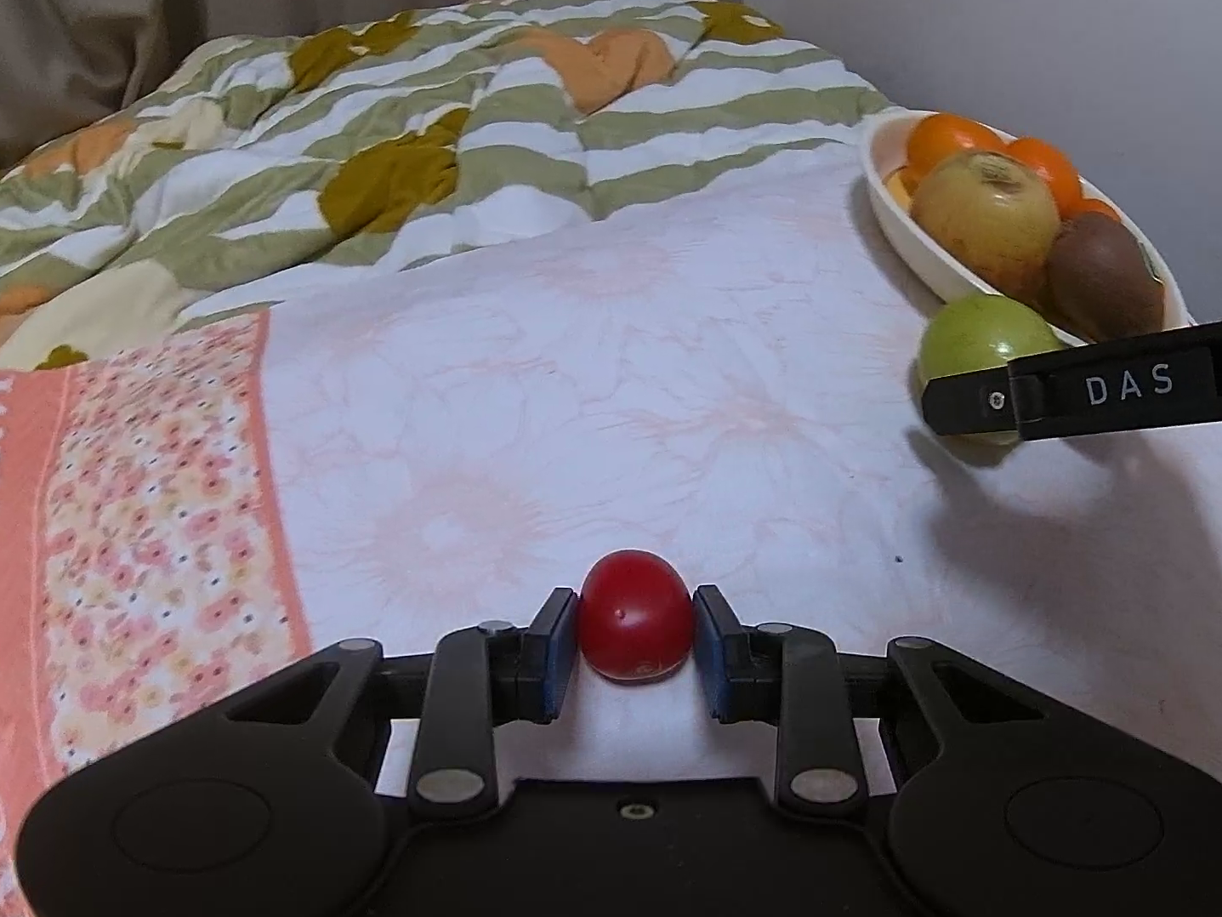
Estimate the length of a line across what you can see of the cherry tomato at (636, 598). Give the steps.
Physical span ~ 3.2 cm
Edges: (636, 550), (636, 680)
Span in the image = 680 - 550 = 130 px
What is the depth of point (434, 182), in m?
0.532
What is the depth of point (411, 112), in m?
0.636
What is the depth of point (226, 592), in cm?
16.3
